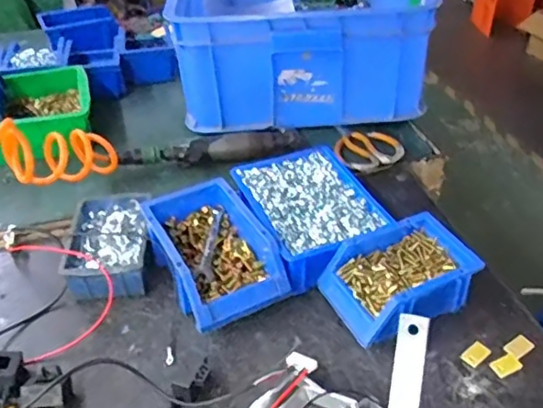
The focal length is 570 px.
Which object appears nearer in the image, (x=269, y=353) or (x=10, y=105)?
(x=269, y=353)

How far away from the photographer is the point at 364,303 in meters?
0.610

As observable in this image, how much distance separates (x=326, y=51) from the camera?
864mm

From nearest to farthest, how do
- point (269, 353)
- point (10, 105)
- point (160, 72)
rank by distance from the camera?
point (269, 353) < point (10, 105) < point (160, 72)

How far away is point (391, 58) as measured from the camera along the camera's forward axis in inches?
34.67

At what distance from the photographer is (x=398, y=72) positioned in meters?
0.896

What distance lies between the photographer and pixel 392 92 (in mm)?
922

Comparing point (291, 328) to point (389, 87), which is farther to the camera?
point (389, 87)

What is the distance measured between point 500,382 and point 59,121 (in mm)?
705

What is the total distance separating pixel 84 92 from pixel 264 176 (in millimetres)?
363

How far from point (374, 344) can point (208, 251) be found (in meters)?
0.220

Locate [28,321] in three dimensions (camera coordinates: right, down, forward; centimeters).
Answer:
(-27.7, 13.4, 66.6)

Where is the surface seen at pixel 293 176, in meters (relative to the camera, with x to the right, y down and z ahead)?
(0.029, -0.037, 0.772)

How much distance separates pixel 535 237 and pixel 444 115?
0.754m

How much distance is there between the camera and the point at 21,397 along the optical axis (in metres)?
0.555

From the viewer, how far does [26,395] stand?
55.4cm

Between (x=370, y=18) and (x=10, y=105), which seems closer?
(x=370, y=18)

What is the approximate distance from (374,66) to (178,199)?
0.391 meters

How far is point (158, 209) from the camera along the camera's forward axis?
70.6 cm

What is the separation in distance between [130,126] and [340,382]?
0.608 m

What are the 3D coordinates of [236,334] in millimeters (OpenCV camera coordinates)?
(-39, 145, 641)

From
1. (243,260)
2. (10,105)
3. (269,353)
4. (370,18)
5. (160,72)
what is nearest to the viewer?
(269,353)

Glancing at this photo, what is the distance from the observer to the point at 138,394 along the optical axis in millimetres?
581
